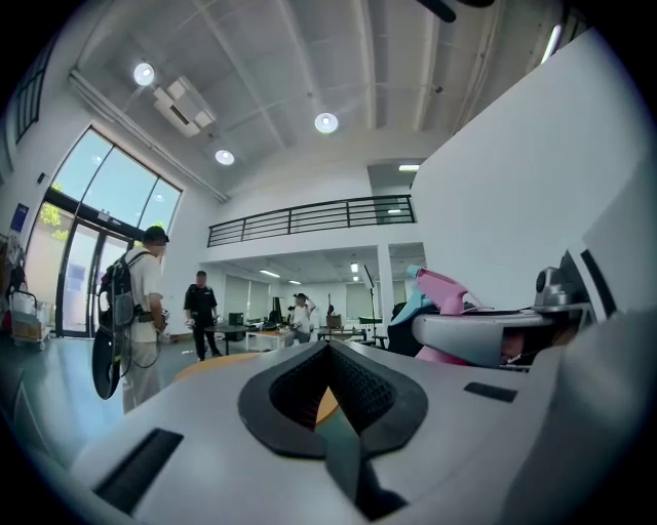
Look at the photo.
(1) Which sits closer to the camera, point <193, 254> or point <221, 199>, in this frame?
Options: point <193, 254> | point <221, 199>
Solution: point <193, 254>
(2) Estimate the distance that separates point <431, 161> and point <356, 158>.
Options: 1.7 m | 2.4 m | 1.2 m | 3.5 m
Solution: 2.4 m
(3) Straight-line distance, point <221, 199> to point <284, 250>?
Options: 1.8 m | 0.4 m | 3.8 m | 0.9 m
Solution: 3.8 m
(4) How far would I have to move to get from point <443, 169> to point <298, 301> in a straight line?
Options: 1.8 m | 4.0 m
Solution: 4.0 m
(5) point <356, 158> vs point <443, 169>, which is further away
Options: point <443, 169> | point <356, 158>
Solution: point <356, 158>
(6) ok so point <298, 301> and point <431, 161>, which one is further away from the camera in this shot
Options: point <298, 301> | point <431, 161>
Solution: point <298, 301>
